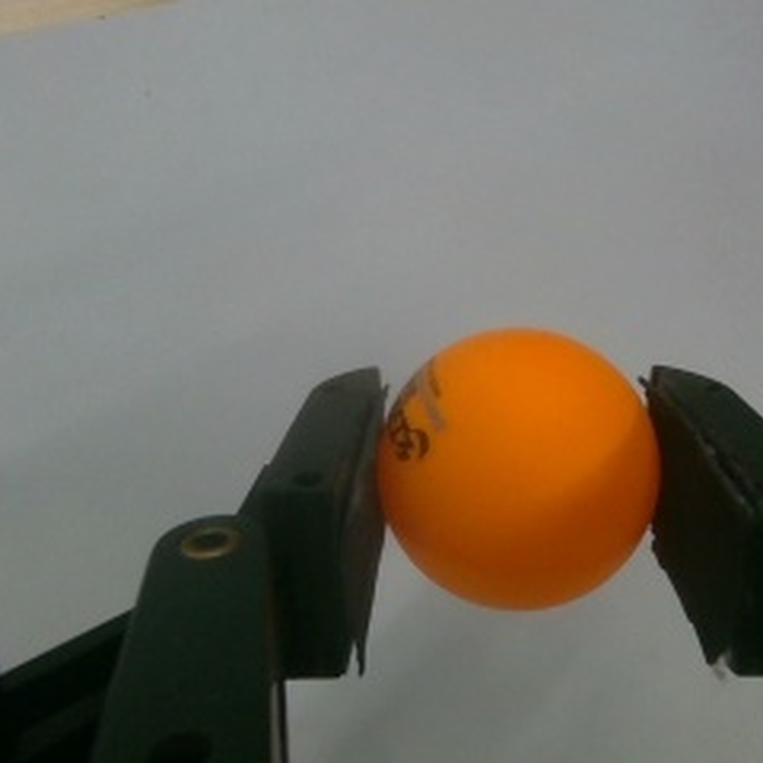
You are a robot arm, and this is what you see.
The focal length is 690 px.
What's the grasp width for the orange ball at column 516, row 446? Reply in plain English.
Something like 3.2cm.
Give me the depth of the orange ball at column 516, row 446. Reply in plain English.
The depth is 7.2cm.
